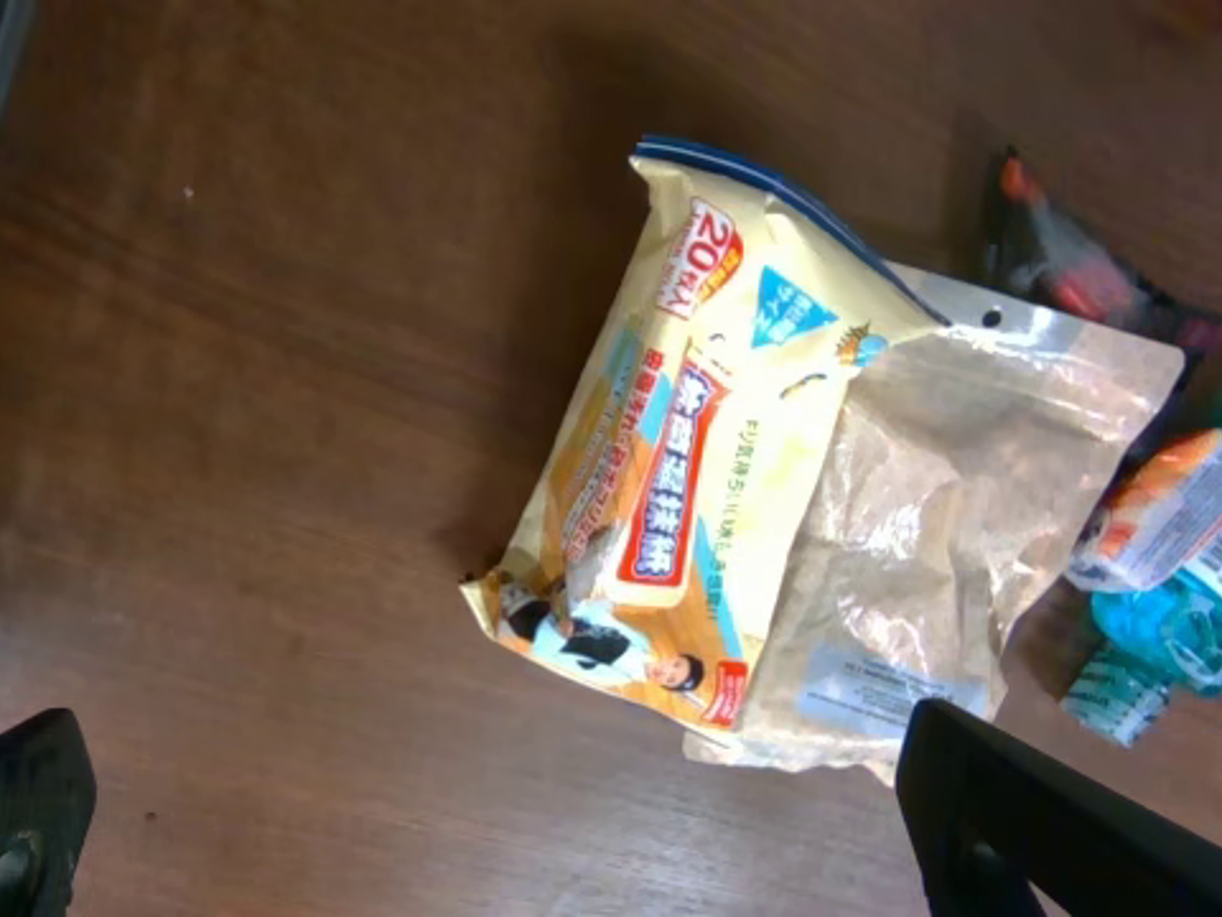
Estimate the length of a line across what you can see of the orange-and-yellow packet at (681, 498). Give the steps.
Physical size: about 19.5 cm
Endpoints: (605, 691), (803, 195)
Size in the image = sqrt((803 - 605)^2 + (691 - 195)^2) = 534 px
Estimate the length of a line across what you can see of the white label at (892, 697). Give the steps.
Physical size: about 3.1 cm
Endpoints: (882, 736), (900, 667)
Size in the image = sqrt((900 - 882)^2 + (736 - 667)^2) = 71 px
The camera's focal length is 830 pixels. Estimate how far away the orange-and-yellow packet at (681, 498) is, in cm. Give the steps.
Depth = focal length * physical size / size in the image = 830 * 19.5 / 534 = 30.3 cm
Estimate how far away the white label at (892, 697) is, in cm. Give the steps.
Depth = focal length * physical size / size in the image = 830 * 3.1 / 71 = 36.2 cm
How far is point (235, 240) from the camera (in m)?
0.31
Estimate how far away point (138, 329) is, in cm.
31.2
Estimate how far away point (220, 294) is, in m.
0.31
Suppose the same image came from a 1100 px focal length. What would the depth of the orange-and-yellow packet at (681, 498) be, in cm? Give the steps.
Depth = focal length * physical size / size in the image = 1100 * 19.5 / 534 = 40.2 cm
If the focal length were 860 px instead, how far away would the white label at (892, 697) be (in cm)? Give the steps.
Depth = focal length * physical size / size in the image = 860 * 3.1 / 71 = 37.5 cm
